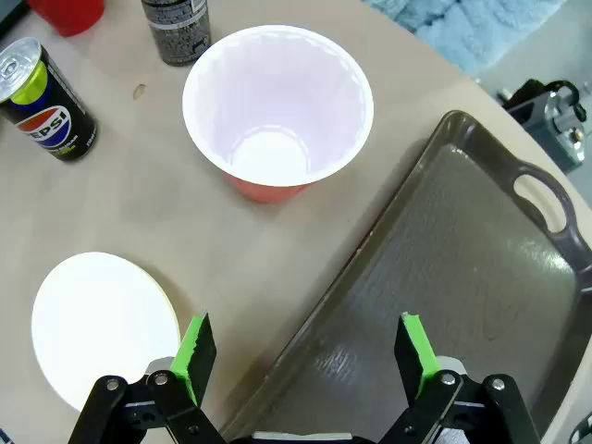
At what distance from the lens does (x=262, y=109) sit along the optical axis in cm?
24.0

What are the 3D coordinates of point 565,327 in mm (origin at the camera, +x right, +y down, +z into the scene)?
(287, 107, 272)

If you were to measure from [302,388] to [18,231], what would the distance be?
27.7 cm

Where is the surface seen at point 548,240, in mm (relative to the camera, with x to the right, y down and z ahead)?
(259, 12, 285)

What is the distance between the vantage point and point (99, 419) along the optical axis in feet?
0.23

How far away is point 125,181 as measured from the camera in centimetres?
24.3

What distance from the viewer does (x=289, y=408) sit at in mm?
230

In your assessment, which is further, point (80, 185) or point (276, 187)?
point (80, 185)

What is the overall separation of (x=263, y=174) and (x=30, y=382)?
27.8cm

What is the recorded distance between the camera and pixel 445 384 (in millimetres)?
85

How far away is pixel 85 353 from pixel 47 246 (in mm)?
104

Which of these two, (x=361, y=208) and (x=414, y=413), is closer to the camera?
(x=414, y=413)

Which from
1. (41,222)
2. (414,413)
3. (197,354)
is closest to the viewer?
(414,413)

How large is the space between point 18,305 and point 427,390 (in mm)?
310

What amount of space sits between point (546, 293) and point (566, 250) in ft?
0.19

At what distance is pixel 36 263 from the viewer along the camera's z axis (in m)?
0.22

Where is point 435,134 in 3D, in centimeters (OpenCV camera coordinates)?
(11.3, -7.9, 25.9)

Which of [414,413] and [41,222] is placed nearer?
[414,413]

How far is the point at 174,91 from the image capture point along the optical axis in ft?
0.85

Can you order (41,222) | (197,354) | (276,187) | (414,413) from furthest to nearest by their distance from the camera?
(41,222)
(276,187)
(197,354)
(414,413)

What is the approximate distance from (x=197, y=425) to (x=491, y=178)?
315 millimetres

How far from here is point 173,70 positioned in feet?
0.86

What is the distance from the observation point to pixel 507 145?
300 mm
